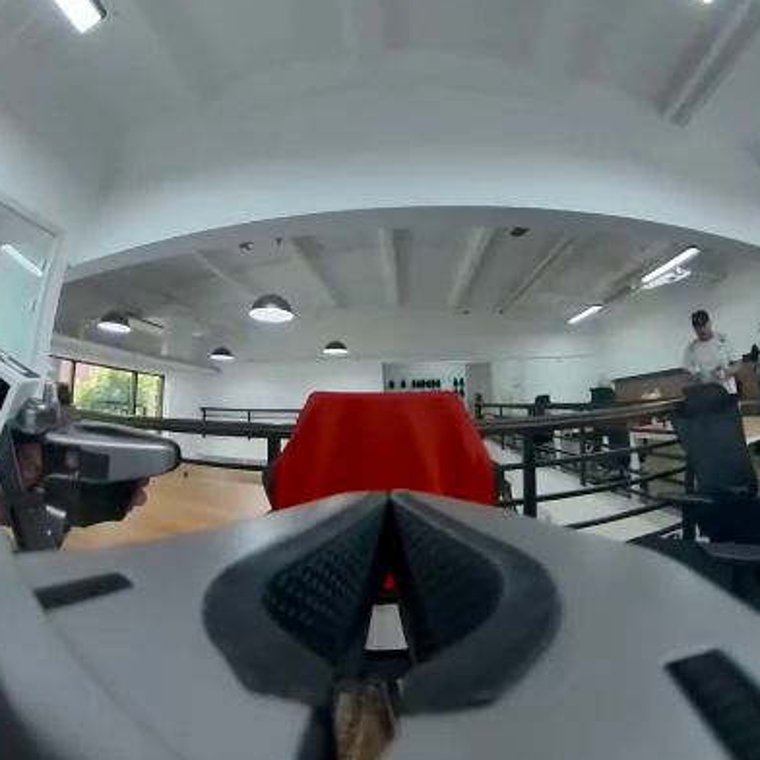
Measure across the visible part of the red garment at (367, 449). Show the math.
Physical size ≈ 36.4 cm
Opposite edges: (281, 451), (485, 447)
Apparent size = √((485 − 281)² + (451 − 447)²) = 204 px
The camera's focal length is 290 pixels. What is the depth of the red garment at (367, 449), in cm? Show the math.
Distance from the camera = focal length × physical size ÷ apparent size = 290 × 36.4 ÷ 204 = 51.7 cm
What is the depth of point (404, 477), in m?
0.455
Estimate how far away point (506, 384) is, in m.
6.070
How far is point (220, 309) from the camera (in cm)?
646.8
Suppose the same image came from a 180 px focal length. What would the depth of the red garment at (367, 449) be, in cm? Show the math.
Distance from the camera = focal length × physical size ÷ apparent size = 180 × 36.4 ÷ 204 = 32.1 cm
